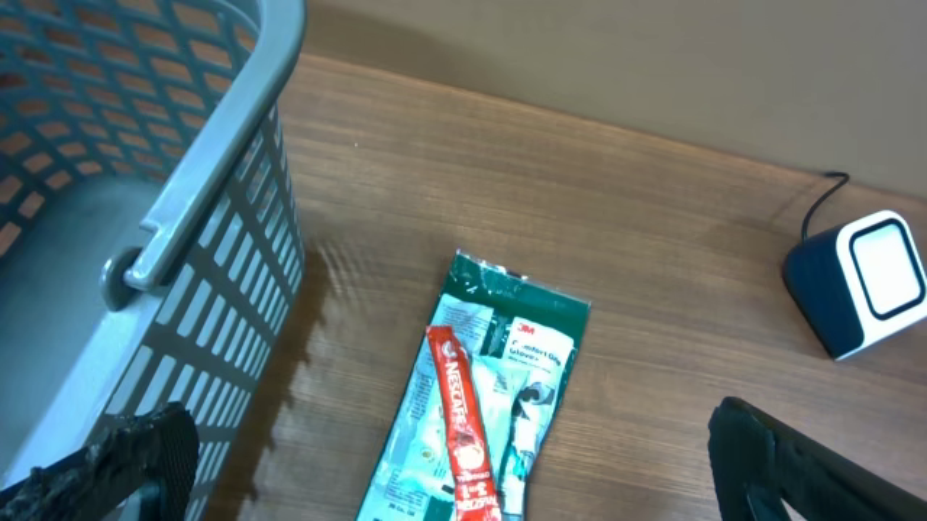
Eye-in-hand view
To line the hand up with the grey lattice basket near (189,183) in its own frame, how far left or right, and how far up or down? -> left 94 millimetres, up 26 millimetres
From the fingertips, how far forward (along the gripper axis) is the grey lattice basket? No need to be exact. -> ~84 millimetres
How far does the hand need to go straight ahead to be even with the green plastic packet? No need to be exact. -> ~295 millimetres
